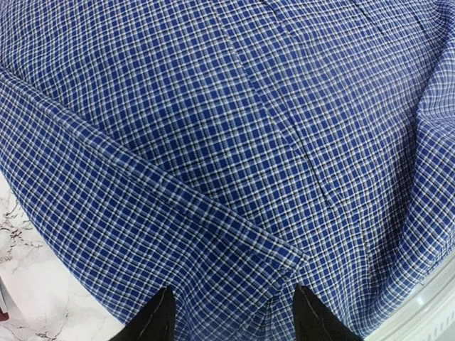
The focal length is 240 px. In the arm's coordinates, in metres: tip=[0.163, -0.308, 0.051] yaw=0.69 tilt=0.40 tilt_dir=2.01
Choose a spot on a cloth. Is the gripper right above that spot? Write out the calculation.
Cloth: pixel (229, 153)
Going straight down, the gripper lands at: (229, 275)
Gap right in the image: about 0.003 m
Gap up in the image: about 0.063 m
Image right, in the arm's axes = (cos(yaw), sin(yaw)) = (cos(0.69), sin(0.69)) = (0.771, 0.637)
Image up, in the arm's axes = (-sin(yaw), cos(yaw)) = (-0.637, 0.771)
Move = gap right * image right + gap up * image up = 0.003 * (0.771, 0.637) + 0.063 * (-0.637, 0.771) = (-0.038, 0.050) m
Goal = tip + move = (0.163, -0.308) + (-0.038, 0.050) = (0.125, -0.258) m
Distance to move = sqrt((-0.038)^2 + 0.050^2) = 0.063 m
Lined up (within 0.02 m)? 0.063 >= 0.02, so no
